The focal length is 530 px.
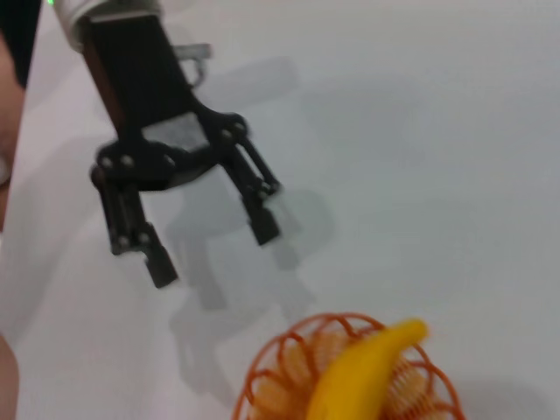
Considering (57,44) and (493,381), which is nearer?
(493,381)

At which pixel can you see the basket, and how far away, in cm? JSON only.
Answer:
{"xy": [272, 377], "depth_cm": 30.2}

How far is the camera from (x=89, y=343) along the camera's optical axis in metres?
0.344

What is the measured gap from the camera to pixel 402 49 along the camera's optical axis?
51.7cm

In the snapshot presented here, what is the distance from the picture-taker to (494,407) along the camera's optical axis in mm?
325

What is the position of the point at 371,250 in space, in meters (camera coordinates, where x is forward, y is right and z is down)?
(0.386, 0.062, 0.029)

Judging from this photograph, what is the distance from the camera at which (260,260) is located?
14.98 inches

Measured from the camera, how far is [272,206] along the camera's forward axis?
0.408m

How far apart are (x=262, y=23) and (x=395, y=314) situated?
33.0 centimetres

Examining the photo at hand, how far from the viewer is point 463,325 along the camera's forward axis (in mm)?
355

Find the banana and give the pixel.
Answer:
(359, 377)

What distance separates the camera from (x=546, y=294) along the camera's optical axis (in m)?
0.369

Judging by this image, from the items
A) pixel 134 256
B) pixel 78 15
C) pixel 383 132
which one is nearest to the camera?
pixel 78 15

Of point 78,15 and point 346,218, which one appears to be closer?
point 78,15

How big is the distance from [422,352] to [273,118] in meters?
0.235

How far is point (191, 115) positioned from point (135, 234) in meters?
0.072

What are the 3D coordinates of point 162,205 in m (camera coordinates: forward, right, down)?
(0.407, -0.095, -0.005)

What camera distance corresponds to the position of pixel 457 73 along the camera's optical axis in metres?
0.498

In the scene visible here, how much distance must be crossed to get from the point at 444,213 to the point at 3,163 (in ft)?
4.184
